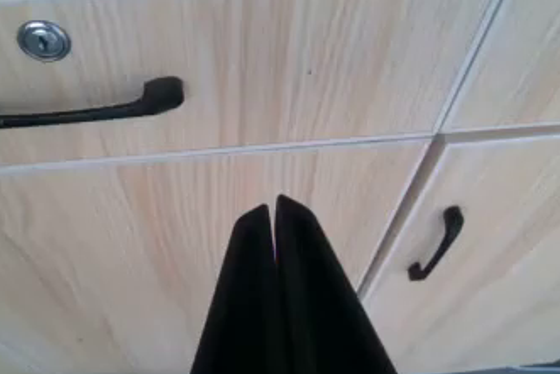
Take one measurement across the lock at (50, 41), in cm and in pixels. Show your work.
True size ≈ 2.4 cm
Edges: (17, 41), (70, 41)
Size in pixels = 70 - 17 = 53 px
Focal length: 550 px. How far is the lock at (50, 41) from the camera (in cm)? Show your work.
Distance = focal length × true size / size in pixels = 550 × 2.4 / 53 = 24.9 cm
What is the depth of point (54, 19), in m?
0.246
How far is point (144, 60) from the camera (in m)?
0.275
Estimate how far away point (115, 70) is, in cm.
27.9
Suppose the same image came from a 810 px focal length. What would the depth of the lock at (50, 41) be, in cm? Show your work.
Distance = focal length × true size / size in pixels = 810 × 2.4 / 53 = 36.7 cm
